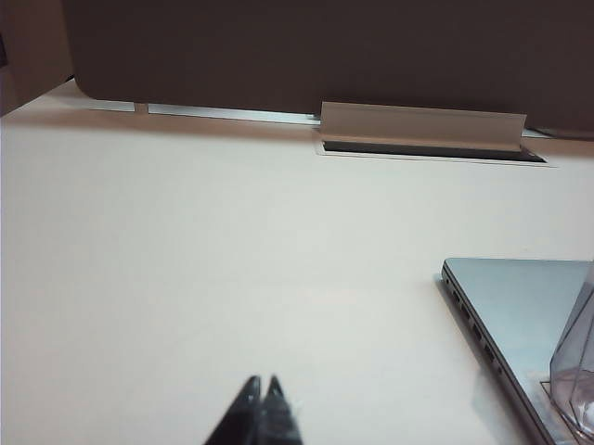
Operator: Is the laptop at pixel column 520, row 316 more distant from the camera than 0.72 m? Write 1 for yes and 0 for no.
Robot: 0
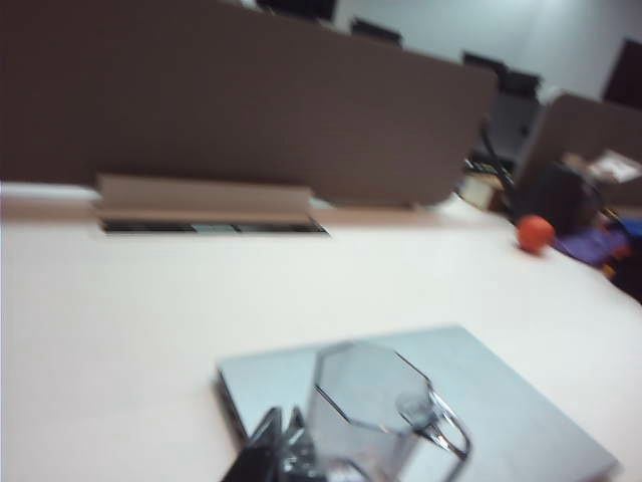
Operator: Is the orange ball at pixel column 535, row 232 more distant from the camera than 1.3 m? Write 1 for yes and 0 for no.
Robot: 0
